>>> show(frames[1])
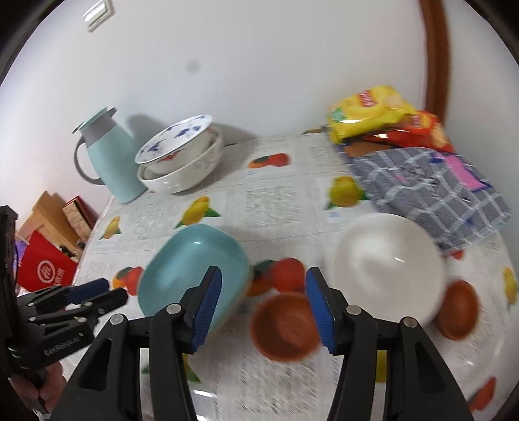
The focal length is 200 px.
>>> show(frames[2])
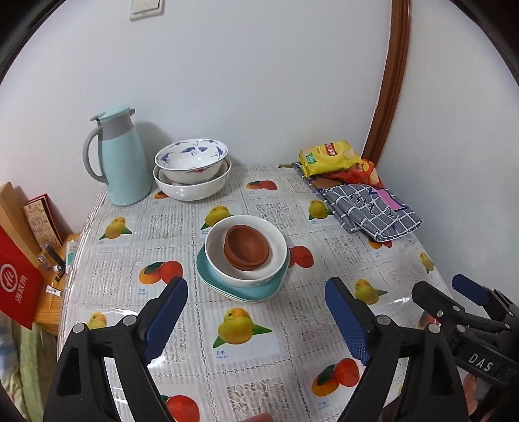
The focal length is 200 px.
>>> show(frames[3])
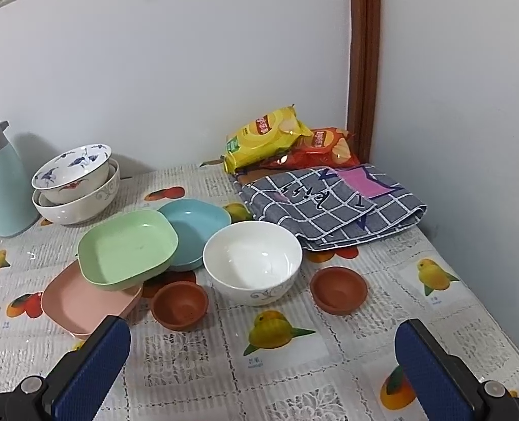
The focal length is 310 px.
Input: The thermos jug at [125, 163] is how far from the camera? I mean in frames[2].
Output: Approx. 14.5 in
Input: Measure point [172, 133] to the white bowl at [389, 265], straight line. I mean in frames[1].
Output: Approx. 19.7 in
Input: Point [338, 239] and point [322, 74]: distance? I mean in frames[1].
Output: Approx. 15.7 in
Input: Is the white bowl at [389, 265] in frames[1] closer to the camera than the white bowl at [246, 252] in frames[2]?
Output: Yes
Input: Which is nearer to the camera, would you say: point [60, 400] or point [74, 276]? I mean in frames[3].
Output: Point [60, 400]
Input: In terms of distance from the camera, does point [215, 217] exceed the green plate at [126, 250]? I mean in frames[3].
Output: Yes
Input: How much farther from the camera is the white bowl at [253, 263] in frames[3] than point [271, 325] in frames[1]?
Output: 9.4 in
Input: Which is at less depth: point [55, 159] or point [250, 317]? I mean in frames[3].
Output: Point [250, 317]
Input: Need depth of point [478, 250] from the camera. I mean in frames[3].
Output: Approx. 18.7 in
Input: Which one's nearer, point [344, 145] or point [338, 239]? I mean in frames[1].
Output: Point [338, 239]
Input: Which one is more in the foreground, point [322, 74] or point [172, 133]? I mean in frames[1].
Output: Point [322, 74]
